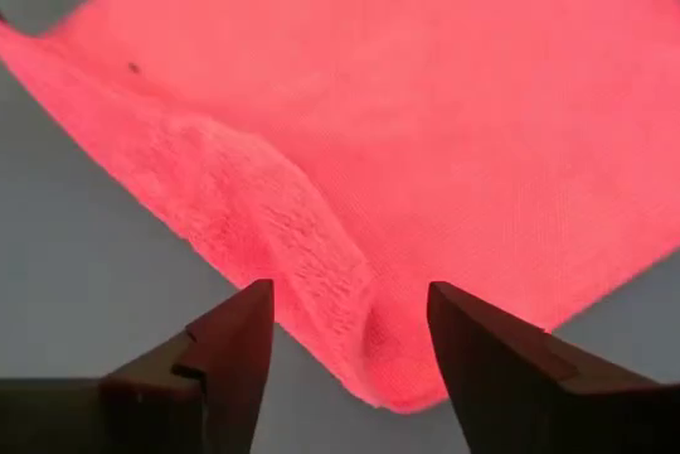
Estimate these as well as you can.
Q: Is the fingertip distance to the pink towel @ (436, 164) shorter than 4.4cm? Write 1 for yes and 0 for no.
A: 0
